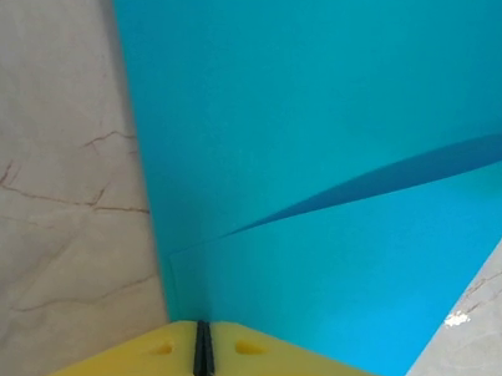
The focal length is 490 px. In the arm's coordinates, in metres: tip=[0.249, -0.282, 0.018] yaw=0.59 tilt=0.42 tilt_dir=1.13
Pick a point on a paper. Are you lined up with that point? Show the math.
Paper: pixel (344, 86)
Spot straight below the gripper: (201, 342)
Error right in the image ≈ 0.027 m
Error up in the image ≈ 0.048 m
Image right, in the arm's axes = (cos(yaw), sin(yaw)) = (cos(0.59), sin(0.59)) = (0.831, 0.556)
Image up, in the arm's axes = (-sin(yaw), cos(yaw)) = (-0.556, 0.831)
Move = error right × image right + error up × image up = 0.027 × (0.831, 0.556) + 0.048 × (-0.556, 0.831) = (-0.004, 0.055) m
New position = tip + move = (0.249, -0.282) + (-0.004, 0.055) = (0.245, -0.227) m
Distance to move = √((-0.004)² + 0.055²) = 0.055 m
Lined up (within 0.02 m)? 0.055 ≥ 0.02, so no
